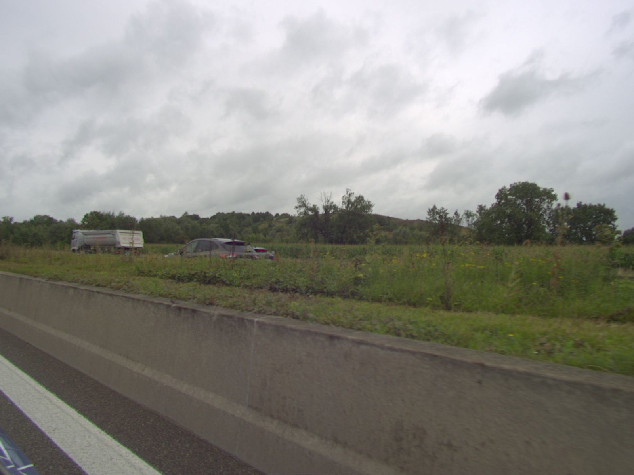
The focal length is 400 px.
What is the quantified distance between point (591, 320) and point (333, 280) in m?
2.59

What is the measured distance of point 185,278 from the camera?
6317 millimetres

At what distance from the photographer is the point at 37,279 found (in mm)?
6300

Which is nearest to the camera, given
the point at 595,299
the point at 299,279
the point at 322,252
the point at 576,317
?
the point at 576,317

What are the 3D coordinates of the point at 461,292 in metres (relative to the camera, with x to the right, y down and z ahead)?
(1.34, 0.50, 3.73)

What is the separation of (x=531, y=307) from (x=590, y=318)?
425 mm

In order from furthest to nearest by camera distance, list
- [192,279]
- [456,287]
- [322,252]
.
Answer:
[192,279] > [322,252] > [456,287]

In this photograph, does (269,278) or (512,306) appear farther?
(269,278)

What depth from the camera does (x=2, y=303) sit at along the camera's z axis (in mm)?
7567

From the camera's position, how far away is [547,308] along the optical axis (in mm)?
3151

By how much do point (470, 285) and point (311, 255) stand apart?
2.51 meters

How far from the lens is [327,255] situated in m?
5.74

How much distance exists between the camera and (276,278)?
16.8ft

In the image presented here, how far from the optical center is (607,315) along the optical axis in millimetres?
2881

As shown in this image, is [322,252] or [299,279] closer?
[299,279]

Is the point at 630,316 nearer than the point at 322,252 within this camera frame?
Yes

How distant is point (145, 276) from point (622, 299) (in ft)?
22.7

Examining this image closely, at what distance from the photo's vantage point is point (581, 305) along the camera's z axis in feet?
10.00

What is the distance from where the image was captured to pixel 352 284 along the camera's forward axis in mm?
4679

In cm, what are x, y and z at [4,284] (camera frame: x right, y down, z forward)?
(-582, 86, 721)

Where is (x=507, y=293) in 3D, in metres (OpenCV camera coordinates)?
(1.67, 0.48, 3.53)

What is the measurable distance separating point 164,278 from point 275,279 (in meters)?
2.46

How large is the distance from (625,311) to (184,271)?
5.70 meters
